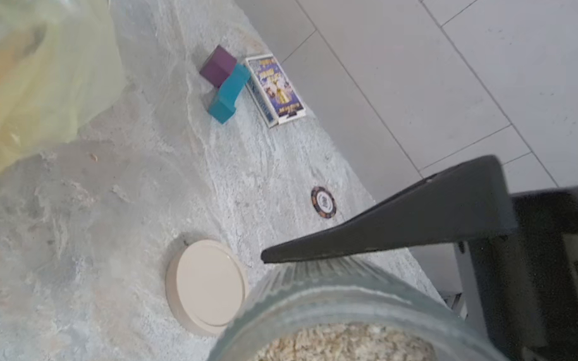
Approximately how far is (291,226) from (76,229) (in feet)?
0.817

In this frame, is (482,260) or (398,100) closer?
(482,260)

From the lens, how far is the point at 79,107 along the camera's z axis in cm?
12.8

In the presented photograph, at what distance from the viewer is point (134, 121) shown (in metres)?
0.407

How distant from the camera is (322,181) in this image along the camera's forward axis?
57.5 centimetres

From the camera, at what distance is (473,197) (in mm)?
139

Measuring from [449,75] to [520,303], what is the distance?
47.7 cm

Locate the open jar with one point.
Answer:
(319,296)

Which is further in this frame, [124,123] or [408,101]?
[408,101]

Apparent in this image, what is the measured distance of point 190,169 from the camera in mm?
433

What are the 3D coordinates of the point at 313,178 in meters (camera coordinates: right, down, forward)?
(0.024, -0.003, 0.566)

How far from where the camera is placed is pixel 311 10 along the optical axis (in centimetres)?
62.4

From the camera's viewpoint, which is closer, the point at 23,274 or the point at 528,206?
the point at 528,206

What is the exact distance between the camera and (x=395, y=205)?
14.5cm

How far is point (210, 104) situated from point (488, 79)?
0.333 metres

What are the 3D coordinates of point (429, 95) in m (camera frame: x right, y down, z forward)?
(0.172, -0.105, 0.609)

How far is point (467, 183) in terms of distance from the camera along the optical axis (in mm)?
141

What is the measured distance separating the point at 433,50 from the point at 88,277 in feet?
1.578
